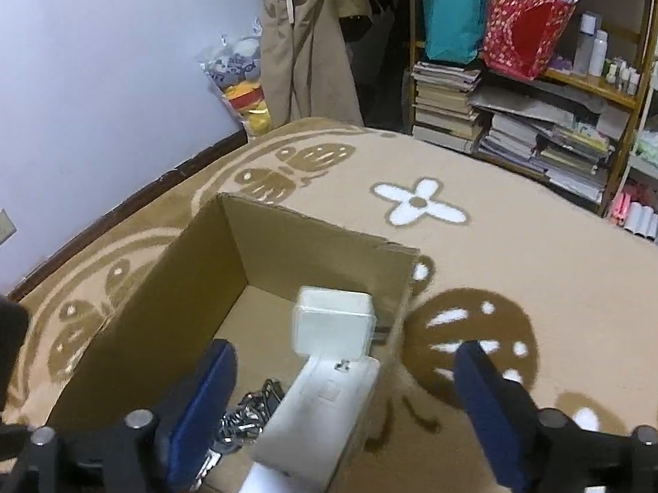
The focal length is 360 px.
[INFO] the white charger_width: 53 mm.
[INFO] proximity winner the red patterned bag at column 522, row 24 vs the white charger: The white charger.
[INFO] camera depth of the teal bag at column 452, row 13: 750 mm.
